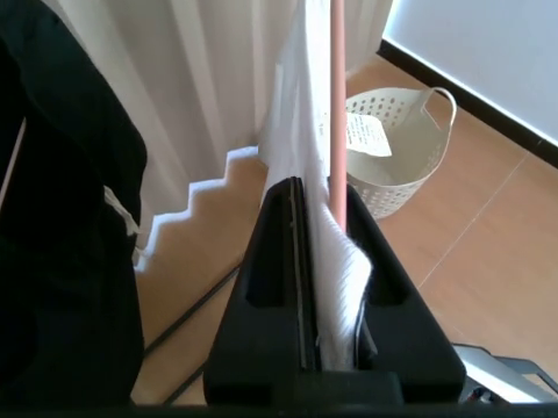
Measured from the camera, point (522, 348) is 1.07 m away.
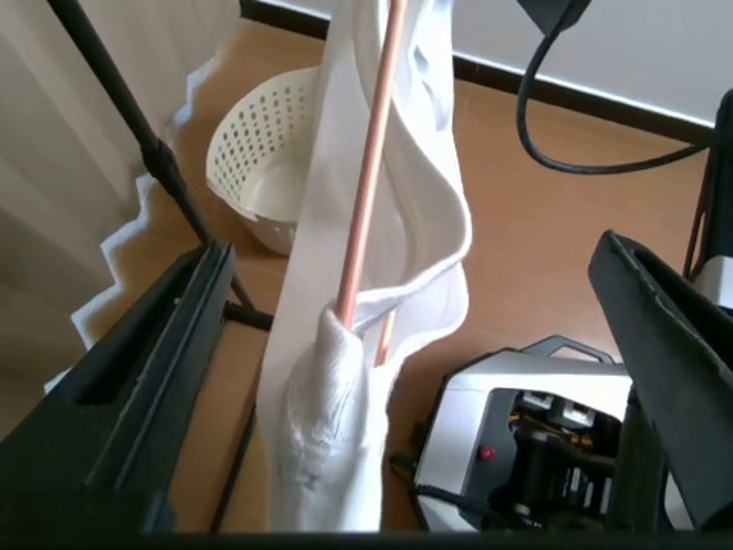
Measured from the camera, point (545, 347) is 1.08 m away.
